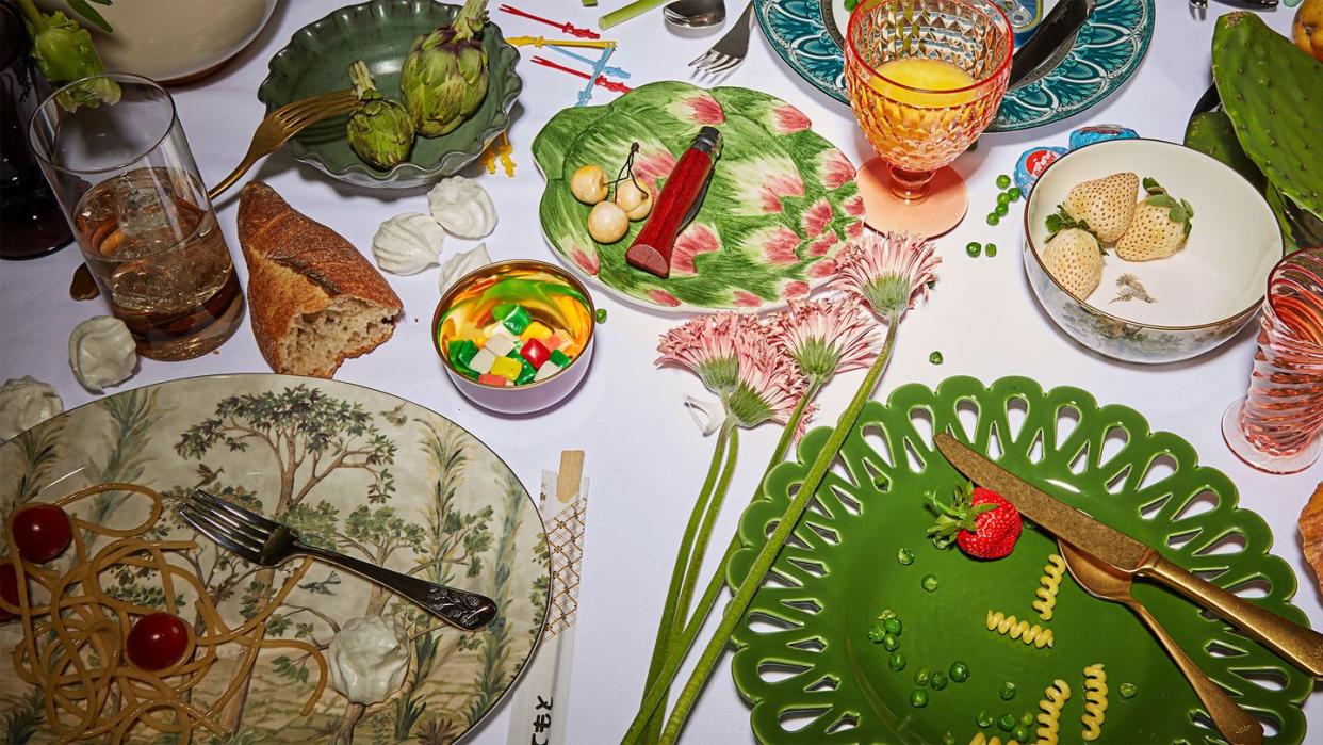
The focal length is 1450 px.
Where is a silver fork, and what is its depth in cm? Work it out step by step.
Pixel: (288, 546)
Edge pixels: (179, 508), (493, 617)
Size in pixels = √((493 − 179)² + (617 − 508)²) = 332 px
Real size ≈ 16.7 cm
Distance from the camera = focal length × real size ÷ size in pixels = 1450 × 16.7 ÷ 332 = 72.9 cm
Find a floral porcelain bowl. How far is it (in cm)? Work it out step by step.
Pixel: (1168, 285)
Edge pixels: (1024, 250), (1275, 261)
Size in pixels = √((1275 − 1024)² + (261 − 250)²) = 251 px
Real size ≈ 14.0 cm
Distance from the camera = focal length × real size ÷ size in pixels = 1450 × 14.0 ÷ 251 = 80.9 cm
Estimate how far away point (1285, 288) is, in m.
0.736
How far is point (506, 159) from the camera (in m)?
0.884
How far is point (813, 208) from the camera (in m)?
0.838
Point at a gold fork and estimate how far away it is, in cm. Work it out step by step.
Pixel: (257, 151)
Edge pixels: (69, 294), (352, 91)
Size in pixels = √((352 − 69)² + (294 − 91)²) = 348 px
Real size ≈ 20.1 cm
Distance from the camera = focal length × real size ÷ size in pixels = 1450 × 20.1 ÷ 348 = 83.8 cm
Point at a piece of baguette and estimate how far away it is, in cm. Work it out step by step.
Pixel: (309, 289)
Edge pixels: (244, 187), (354, 356)
Size in pixels = √((354 − 244)² + (356 − 187)²) = 202 px
Real size ≈ 11.1 cm
Distance from the camera = focal length × real size ÷ size in pixels = 1450 × 11.1 ÷ 202 = 79.7 cm
